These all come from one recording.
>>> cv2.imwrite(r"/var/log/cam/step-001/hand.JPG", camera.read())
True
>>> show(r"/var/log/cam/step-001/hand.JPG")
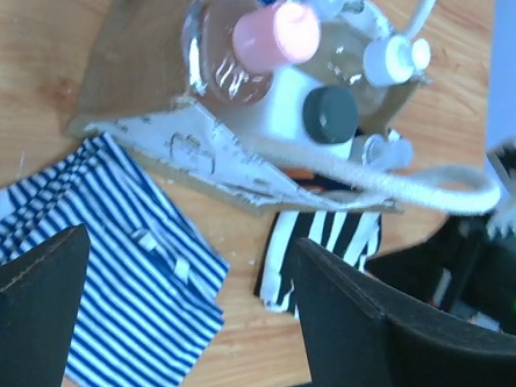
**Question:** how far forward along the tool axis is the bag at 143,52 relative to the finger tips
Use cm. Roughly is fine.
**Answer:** 15 cm

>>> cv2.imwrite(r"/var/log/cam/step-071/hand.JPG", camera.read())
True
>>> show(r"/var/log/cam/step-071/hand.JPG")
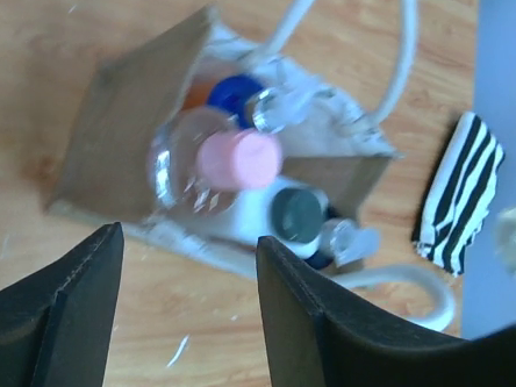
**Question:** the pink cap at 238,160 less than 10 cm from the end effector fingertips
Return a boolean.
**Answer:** true

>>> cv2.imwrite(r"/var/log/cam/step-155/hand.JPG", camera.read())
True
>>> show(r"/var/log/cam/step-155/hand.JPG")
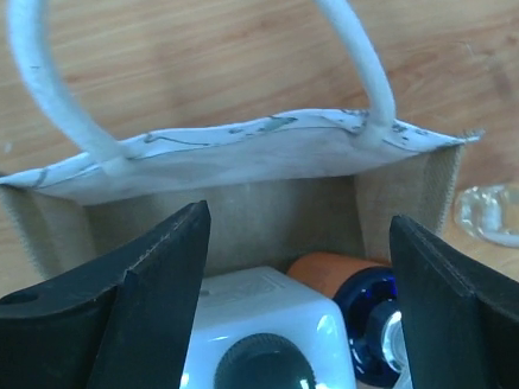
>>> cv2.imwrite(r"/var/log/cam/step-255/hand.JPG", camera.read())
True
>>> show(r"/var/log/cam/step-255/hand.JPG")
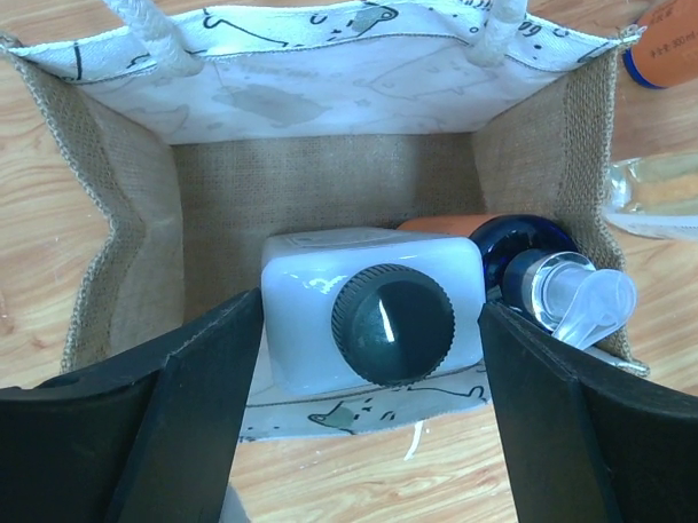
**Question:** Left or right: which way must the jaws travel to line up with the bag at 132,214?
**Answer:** left

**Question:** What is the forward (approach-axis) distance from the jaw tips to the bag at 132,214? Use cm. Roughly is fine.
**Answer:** 4 cm

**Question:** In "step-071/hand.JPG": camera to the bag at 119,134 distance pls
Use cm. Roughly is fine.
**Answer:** 30 cm

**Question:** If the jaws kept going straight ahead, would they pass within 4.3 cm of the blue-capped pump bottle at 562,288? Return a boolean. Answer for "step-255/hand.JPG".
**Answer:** false

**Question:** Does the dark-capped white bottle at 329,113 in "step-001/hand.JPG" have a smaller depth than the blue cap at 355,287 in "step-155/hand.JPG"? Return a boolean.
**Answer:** false

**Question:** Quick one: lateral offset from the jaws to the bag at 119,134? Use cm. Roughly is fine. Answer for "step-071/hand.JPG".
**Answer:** left by 5 cm

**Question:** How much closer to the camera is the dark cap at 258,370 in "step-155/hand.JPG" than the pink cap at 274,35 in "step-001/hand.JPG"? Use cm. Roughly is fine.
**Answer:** 5 cm

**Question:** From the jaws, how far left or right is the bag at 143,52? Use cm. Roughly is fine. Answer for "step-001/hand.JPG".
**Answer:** left by 3 cm

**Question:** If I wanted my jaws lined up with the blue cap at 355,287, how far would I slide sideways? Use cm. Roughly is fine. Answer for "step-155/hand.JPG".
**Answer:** right by 3 cm

